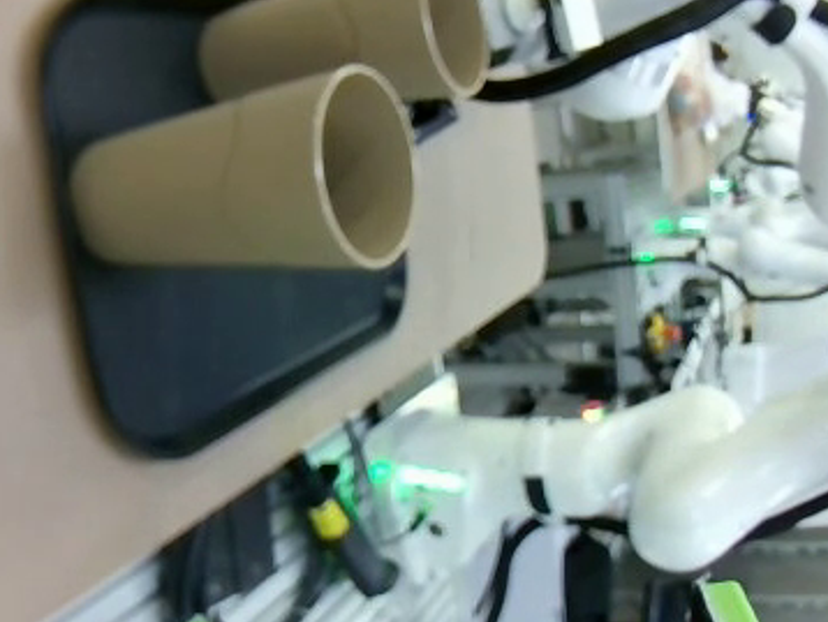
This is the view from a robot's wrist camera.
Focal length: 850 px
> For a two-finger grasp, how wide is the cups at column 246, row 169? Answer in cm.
7.4 centimeters
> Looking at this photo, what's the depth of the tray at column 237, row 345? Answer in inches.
20.5 inches
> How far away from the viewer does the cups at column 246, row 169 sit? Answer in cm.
33.4 centimeters
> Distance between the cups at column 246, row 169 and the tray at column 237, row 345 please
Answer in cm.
20.6 centimeters
